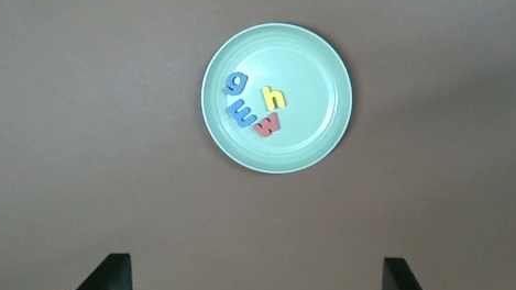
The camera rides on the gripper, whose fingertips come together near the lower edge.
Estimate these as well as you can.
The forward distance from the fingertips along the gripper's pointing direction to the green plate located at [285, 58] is 424 mm.
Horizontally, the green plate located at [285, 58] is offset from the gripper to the right.
